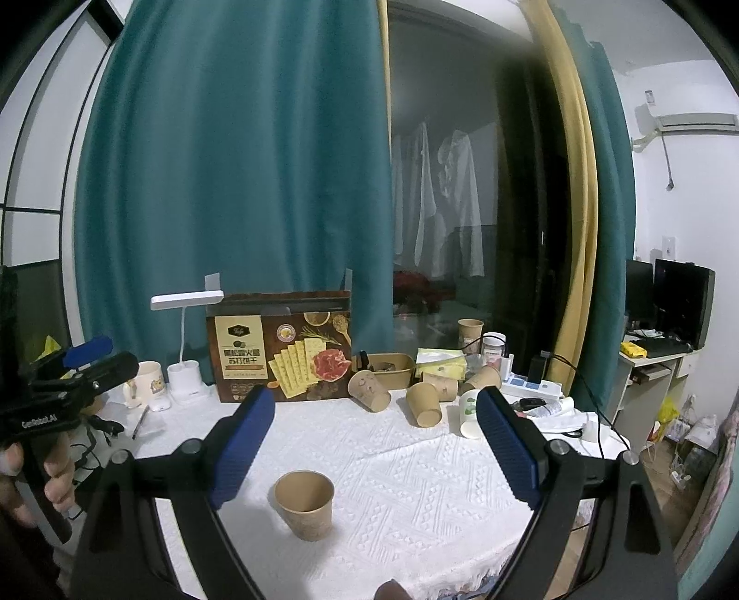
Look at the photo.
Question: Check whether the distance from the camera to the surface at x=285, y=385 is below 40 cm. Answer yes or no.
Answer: no

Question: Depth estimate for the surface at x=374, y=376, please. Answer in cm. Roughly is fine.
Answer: Around 64 cm.

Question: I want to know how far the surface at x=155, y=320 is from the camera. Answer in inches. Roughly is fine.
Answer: The depth is 24 in.

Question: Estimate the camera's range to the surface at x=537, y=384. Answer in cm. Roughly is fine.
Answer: I'd say 61 cm.

